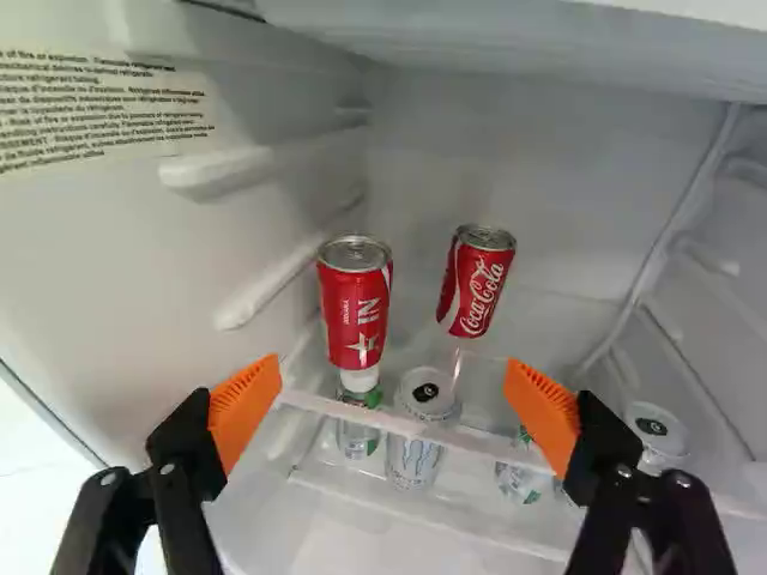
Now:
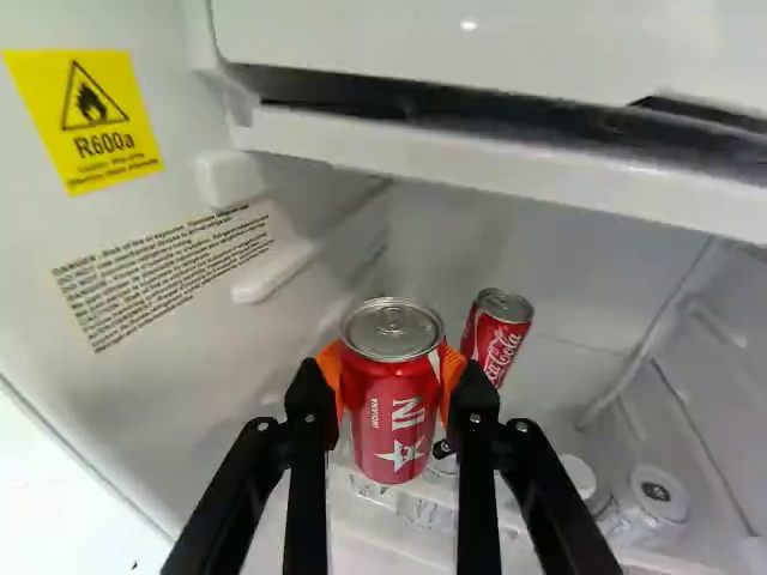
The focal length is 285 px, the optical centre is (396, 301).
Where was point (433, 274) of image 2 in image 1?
[415, 229]
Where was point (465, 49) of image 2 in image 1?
out of view
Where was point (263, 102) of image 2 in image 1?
out of view
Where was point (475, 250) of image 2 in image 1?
[457, 199]
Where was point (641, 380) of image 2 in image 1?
[632, 327]
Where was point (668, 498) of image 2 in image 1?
[665, 432]
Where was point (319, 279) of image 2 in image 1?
[281, 204]
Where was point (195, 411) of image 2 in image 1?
[122, 307]
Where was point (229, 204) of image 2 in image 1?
[146, 51]
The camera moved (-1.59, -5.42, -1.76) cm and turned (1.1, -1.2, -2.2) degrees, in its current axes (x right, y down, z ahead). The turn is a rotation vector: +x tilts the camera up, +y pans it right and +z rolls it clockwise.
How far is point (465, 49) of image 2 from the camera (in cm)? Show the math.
In image 1: out of view, so can't triangulate
Depth by eye ≈ 7.6 cm
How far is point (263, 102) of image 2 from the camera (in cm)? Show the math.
In image 1: out of view, so can't triangulate
Depth by eye ≈ 11.4 cm
